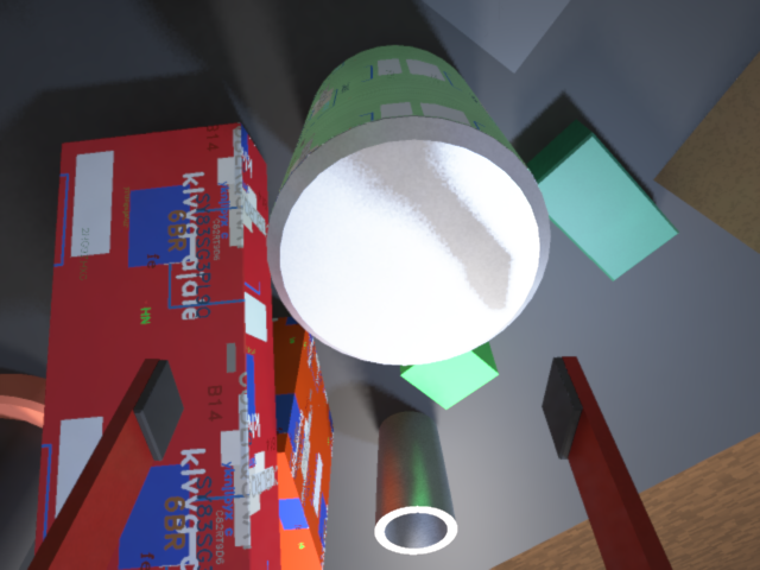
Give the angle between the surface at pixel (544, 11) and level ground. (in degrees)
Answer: 0
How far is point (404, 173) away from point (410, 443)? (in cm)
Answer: 21
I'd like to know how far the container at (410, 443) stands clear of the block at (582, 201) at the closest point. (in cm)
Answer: 14
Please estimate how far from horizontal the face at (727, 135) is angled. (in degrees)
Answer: 63
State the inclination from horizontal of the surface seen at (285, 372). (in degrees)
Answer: 90
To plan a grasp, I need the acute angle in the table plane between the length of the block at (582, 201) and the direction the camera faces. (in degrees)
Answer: 46
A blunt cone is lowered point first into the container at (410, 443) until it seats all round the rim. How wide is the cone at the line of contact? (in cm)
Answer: 3
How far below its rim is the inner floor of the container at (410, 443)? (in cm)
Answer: 6
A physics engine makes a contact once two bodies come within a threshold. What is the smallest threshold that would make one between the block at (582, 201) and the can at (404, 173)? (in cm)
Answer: 2
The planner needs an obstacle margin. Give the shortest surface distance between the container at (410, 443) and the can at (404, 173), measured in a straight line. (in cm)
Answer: 13
